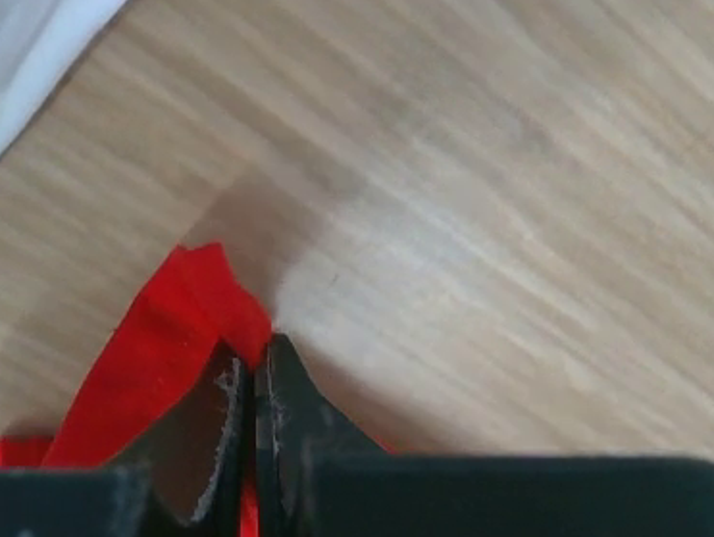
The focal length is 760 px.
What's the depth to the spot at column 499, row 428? 18.2 cm from the camera.
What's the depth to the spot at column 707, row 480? 3.6 cm from the camera.
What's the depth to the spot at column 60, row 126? 13.3 cm from the camera.
